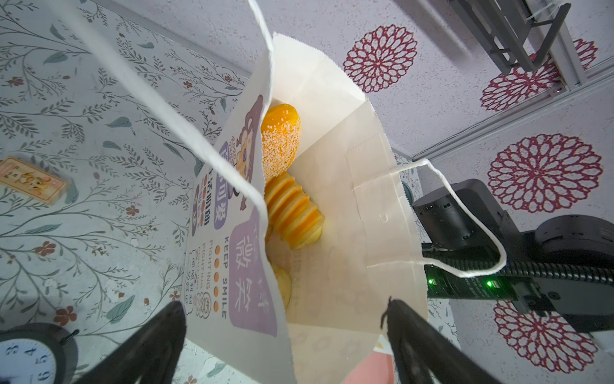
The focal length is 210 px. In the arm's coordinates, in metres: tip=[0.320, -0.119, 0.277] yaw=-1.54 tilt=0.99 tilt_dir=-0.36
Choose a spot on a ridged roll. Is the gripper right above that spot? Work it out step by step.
Ridged roll: at (292, 213)
Where the gripper would land: (232, 306)
Gap right in the picture ≈ 0.078 m
Gap up in the picture ≈ 0.092 m
Picture right, in the arm's axes = (cos(yaw), sin(yaw)) = (cos(-1.54), sin(-1.54)) = (0.031, -1.000)
Picture up, in the arm's axes = (-sin(yaw), cos(yaw)) = (1.000, 0.031)
Move = gap right · picture right + gap up · picture up = 0.078 · (0.031, -1.000) + 0.092 · (1.000, 0.031) = (0.094, -0.075) m
Target = tip + move = (0.320, -0.119) + (0.094, -0.075) = (0.414, -0.194) m
Length of the move = √(0.094² + (-0.075)²) = 0.120 m
Lined up (within 0.02 m)? 0.120 ≥ 0.02, so no
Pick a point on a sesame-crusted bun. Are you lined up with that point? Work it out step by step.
Sesame-crusted bun: at (280, 142)
Where the gripper would land: (232, 306)
Gap right in the picture ≈ 0.031 m
Gap up in the picture ≈ 0.137 m
Picture right, in the arm's axes = (cos(yaw), sin(yaw)) = (cos(-1.54), sin(-1.54)) = (0.031, -1.000)
Picture up, in the arm's axes = (-sin(yaw), cos(yaw)) = (1.000, 0.031)
Move = gap right · picture right + gap up · picture up = 0.031 · (0.031, -1.000) + 0.137 · (1.000, 0.031) = (0.138, -0.027) m
Target = tip + move = (0.320, -0.119) + (0.138, -0.027) = (0.458, -0.146) m
Length of the move = √(0.138² + (-0.027)²) = 0.141 m
Lined up (within 0.02 m)? 0.141 ≥ 0.02, so no
